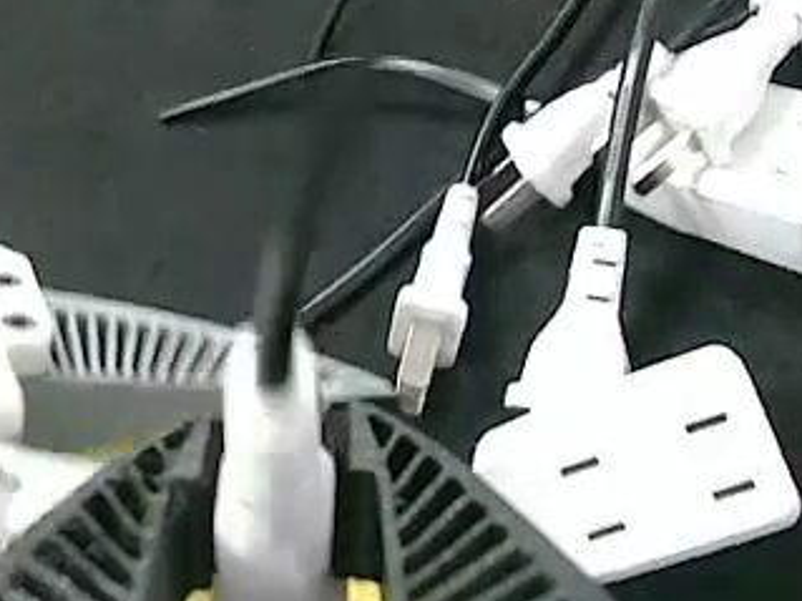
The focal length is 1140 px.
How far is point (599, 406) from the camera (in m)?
0.192
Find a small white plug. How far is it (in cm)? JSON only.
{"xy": [431, 310], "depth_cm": 22.0}
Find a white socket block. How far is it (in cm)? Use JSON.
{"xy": [800, 179], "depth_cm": 20.6}
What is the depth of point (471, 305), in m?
0.234
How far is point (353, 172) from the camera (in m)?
0.260
